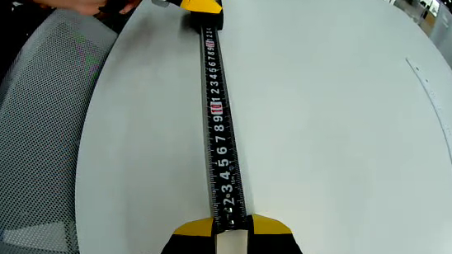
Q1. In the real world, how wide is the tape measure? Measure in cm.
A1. 2.1

